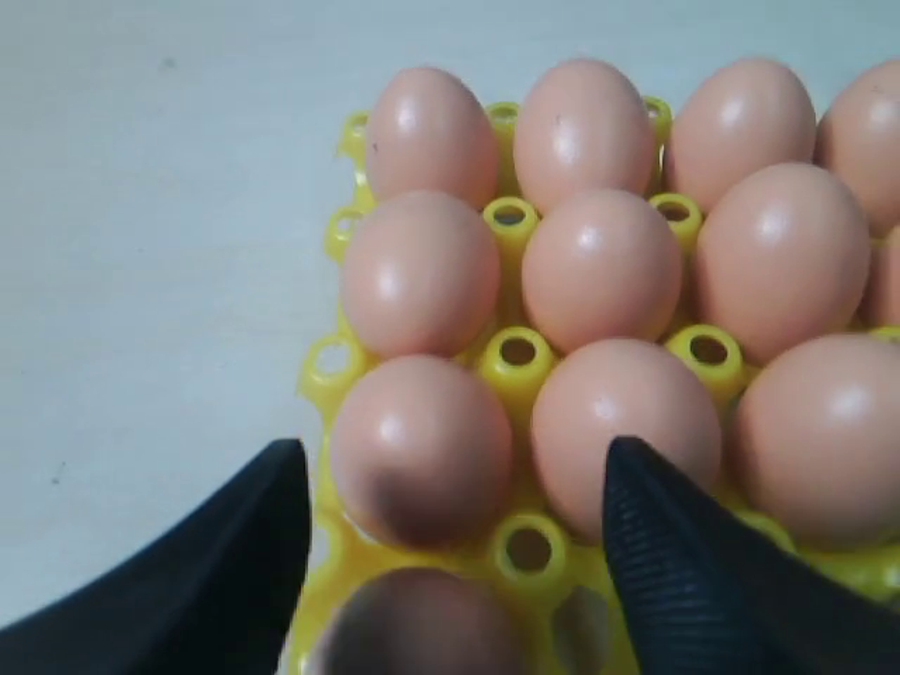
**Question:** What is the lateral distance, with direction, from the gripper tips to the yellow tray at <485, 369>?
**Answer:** Right 8 millimetres

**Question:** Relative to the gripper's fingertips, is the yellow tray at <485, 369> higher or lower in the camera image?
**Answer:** Higher

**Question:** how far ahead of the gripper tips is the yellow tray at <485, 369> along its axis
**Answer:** 60 millimetres

